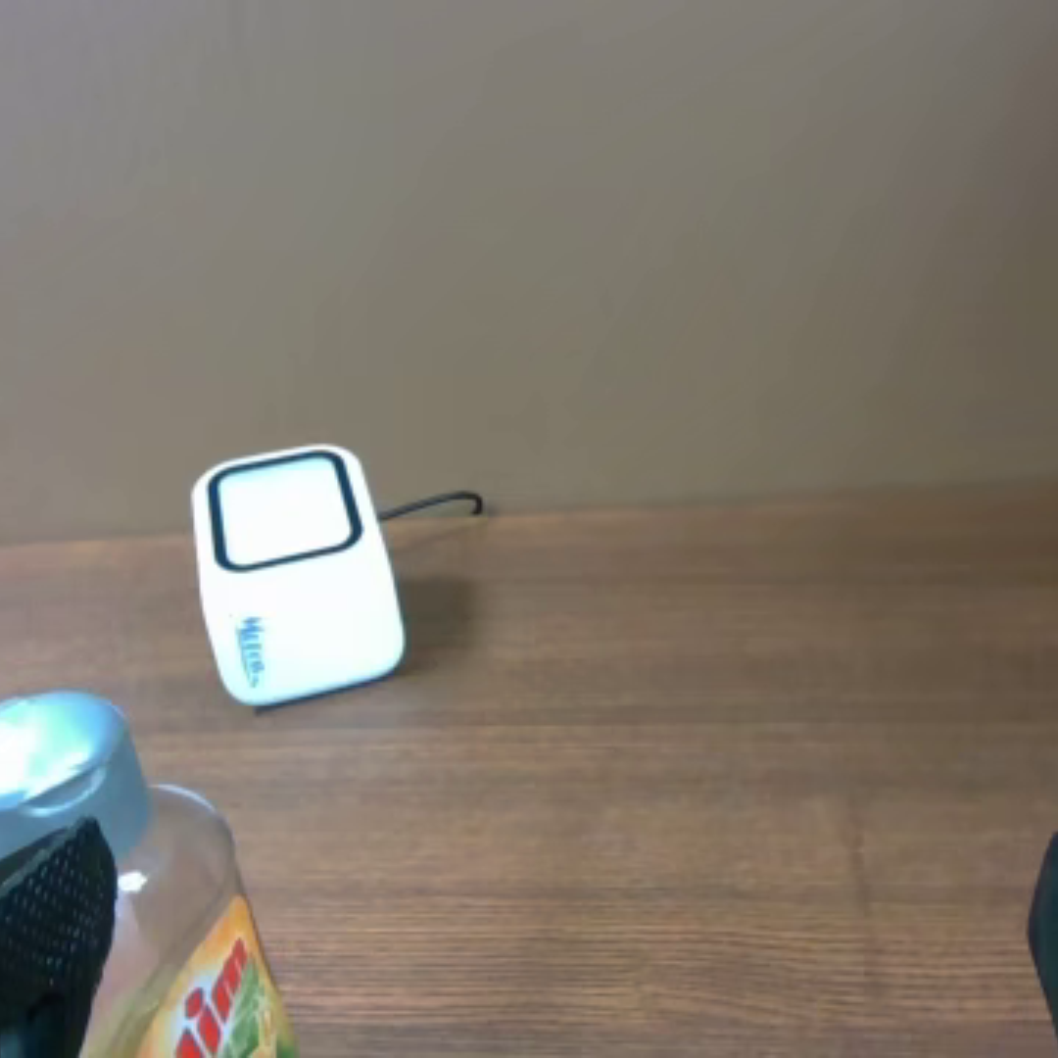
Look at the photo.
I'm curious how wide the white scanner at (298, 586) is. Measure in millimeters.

Roughly 87 mm.

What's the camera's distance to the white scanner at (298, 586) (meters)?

Roughly 0.449 m.

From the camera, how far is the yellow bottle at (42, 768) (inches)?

Roughly 6.6 in.

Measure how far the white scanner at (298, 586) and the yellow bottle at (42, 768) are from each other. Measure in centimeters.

Roughly 28.5 cm.

